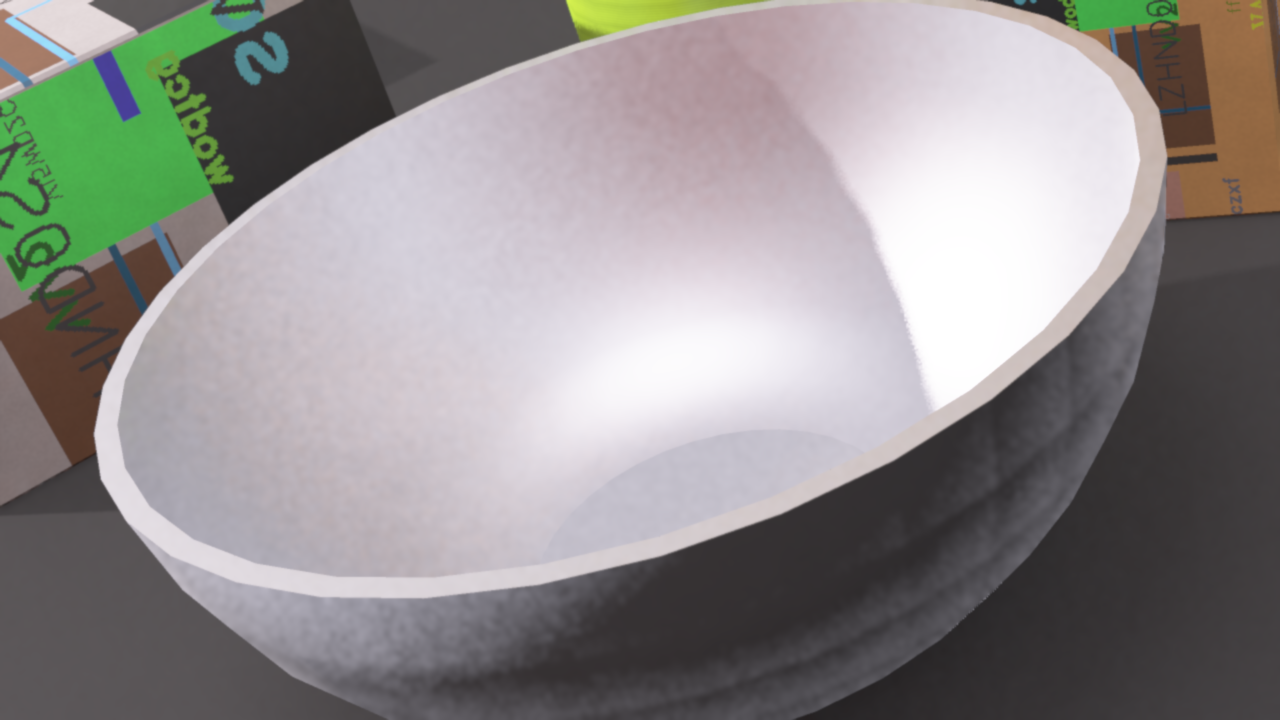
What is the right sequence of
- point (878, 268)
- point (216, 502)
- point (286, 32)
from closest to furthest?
point (216, 502) → point (878, 268) → point (286, 32)

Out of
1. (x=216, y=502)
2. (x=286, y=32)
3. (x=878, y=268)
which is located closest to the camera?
(x=216, y=502)

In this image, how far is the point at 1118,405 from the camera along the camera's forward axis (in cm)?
19.8

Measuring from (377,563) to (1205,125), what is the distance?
5.82 inches

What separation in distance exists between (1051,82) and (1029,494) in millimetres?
76

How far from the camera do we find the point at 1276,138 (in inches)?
10.99

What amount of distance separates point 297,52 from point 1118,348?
19.4 cm

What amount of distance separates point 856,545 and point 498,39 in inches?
12.44

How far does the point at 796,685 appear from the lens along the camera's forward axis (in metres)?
0.187

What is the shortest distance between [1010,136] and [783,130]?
0.137 feet

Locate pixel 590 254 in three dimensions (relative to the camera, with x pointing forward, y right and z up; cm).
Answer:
(28.7, -0.8, 1.7)

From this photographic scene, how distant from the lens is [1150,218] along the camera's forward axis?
0.189 meters

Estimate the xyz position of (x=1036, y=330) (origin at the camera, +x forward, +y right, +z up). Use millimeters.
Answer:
(243, 55, 4)

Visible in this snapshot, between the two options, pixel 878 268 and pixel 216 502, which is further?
pixel 878 268

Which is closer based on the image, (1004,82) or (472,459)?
(1004,82)

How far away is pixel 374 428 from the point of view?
268 millimetres

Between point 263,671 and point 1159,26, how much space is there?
170 mm

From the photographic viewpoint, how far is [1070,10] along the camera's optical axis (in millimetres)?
278

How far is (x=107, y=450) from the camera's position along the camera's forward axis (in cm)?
21.4

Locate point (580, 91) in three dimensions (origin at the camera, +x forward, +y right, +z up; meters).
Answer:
(0.283, -0.010, 0.043)

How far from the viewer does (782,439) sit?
0.267 meters

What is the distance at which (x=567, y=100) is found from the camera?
283 mm
